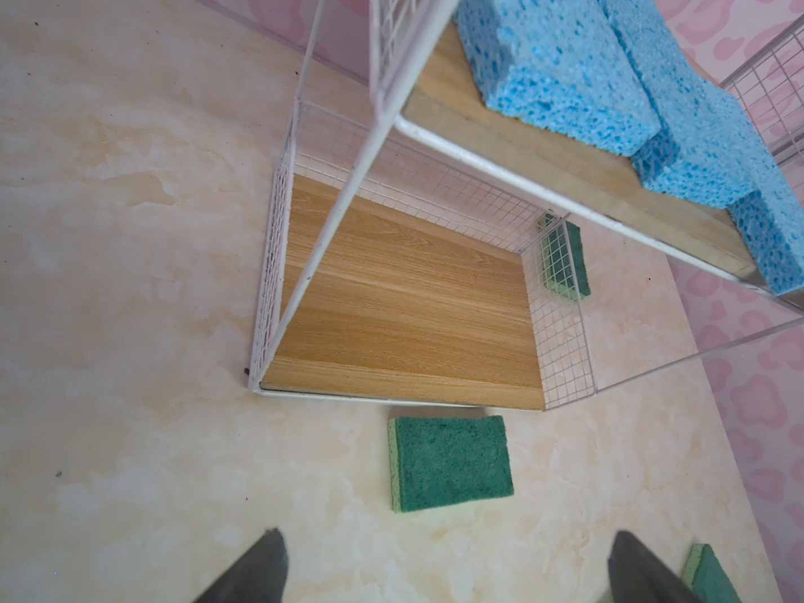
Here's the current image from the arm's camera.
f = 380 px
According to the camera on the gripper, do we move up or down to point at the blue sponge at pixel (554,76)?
up
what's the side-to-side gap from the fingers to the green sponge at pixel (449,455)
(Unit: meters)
right: 0.001 meters
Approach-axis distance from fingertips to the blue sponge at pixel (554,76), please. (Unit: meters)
0.066 meters
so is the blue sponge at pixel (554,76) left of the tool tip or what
no
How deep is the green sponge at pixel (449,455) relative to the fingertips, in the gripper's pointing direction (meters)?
0.185 meters
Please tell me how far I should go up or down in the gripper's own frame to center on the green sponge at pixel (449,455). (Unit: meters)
down: 0.146 meters
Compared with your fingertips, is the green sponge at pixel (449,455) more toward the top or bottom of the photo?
top
